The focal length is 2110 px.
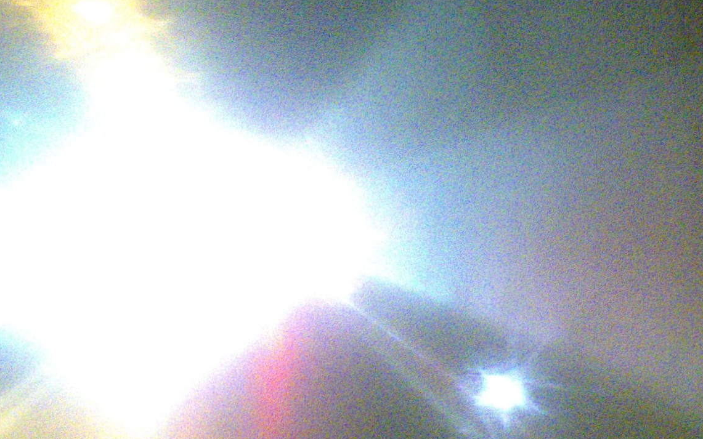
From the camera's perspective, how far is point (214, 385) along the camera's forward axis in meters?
33.3

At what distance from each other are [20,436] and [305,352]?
1837 cm

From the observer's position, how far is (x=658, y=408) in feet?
51.2

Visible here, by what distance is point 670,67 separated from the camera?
55.0 ft

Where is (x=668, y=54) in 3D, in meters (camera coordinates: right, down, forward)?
(2.49, -1.29, 16.74)

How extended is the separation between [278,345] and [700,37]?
18367 mm

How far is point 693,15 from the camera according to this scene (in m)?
15.5

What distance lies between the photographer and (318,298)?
33476mm

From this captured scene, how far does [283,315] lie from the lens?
33347 millimetres

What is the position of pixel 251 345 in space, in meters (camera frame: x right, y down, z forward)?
(-1.58, 1.98, 33.36)

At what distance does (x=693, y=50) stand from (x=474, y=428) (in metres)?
3.35

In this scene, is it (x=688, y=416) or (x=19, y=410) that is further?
(x=19, y=410)

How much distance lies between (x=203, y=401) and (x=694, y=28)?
1936cm

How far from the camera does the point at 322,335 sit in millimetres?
33446

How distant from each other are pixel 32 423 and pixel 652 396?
190 inches

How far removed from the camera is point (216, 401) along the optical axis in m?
33.3

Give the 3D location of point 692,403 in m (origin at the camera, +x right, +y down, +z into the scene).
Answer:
(2.37, 1.28, 14.83)

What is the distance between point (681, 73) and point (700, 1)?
1.28 metres

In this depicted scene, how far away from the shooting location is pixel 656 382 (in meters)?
16.5
